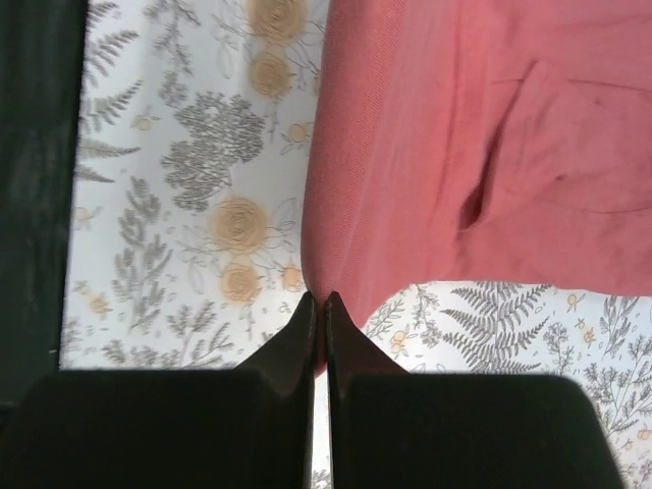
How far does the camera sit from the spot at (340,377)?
0.073 m.
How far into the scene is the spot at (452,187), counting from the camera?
0.287 m.
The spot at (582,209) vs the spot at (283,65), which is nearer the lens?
The spot at (283,65).
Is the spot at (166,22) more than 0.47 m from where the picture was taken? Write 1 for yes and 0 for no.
0
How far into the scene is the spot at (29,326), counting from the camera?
0.270 m.
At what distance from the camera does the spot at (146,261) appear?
0.278 m.
